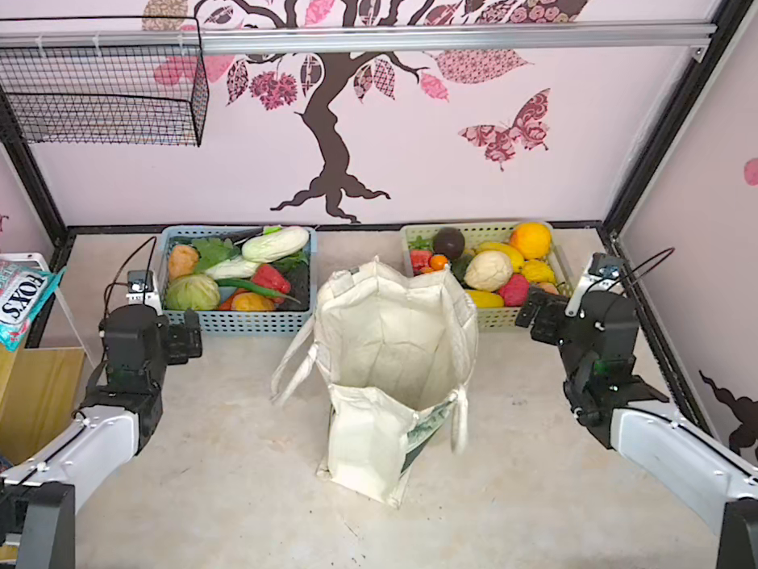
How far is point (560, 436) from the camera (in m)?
0.943
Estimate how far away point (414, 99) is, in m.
1.064
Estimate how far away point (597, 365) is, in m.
0.675
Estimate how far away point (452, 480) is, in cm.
89.9
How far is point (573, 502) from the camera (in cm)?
87.5
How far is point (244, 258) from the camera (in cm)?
107.9
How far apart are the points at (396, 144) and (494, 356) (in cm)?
44.3
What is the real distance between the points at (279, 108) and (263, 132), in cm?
6.4
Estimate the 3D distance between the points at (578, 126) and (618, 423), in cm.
70.7
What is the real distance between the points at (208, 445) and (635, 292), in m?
0.895
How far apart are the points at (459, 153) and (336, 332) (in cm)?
49.8
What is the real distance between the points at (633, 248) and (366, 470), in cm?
77.6
